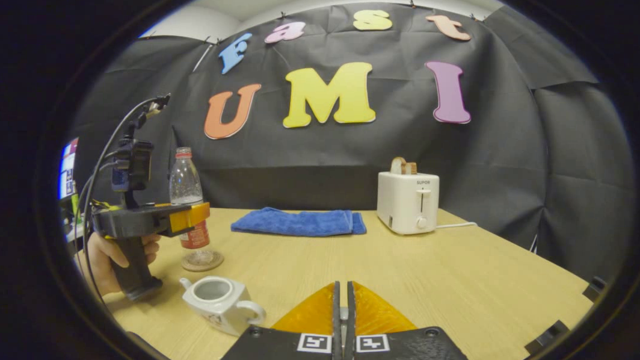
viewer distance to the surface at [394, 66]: 26.0 in
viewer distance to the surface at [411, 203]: 17.3 in
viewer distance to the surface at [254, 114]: 33.3 in
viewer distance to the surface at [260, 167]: 32.2 in
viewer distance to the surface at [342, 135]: 28.9 in
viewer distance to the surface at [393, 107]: 26.4 in
